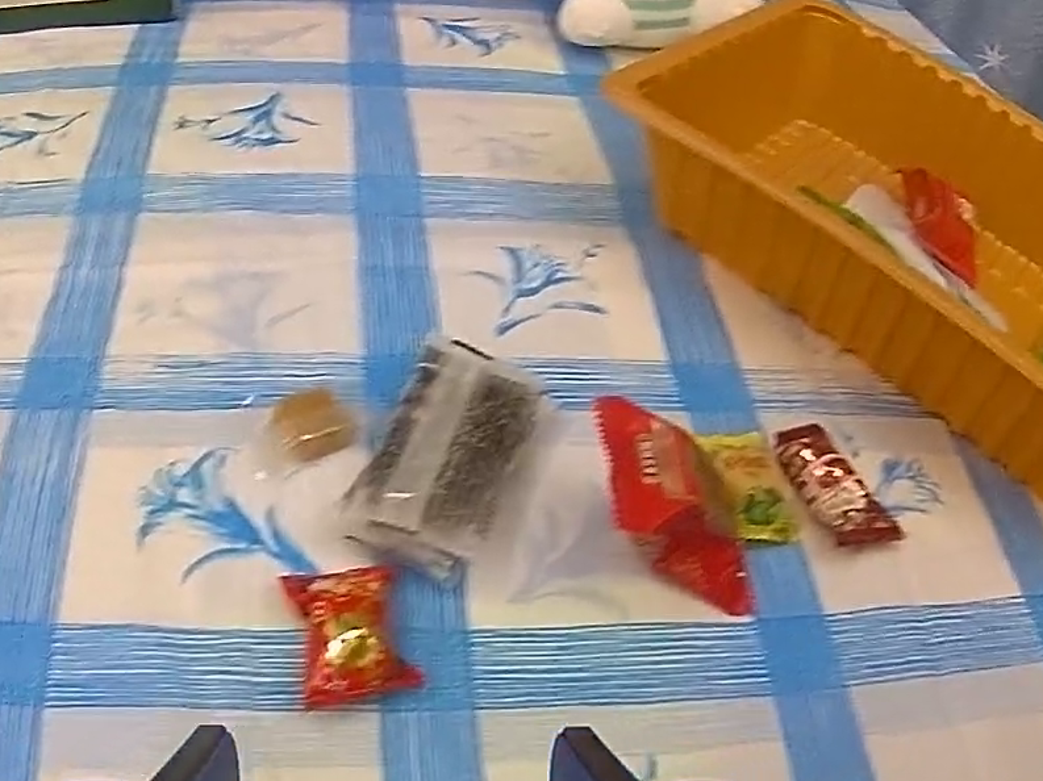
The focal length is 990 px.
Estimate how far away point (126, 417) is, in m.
0.321
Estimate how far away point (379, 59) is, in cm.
47.9
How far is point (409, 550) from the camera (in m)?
0.282
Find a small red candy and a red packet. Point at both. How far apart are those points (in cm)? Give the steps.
Small red candy: at (351, 659), depth: about 25.5 cm
Red packet: at (666, 492), depth: about 26.5 cm
Gap in the image plane: about 9.7 cm
Depth gap = 26.5 - 25.5 = 1.0 cm
Total distance = sqrt(gap in the image plane^2 + depth gap^2) = sqrt(9.7^2 + 1.0^2) = 9.8 cm
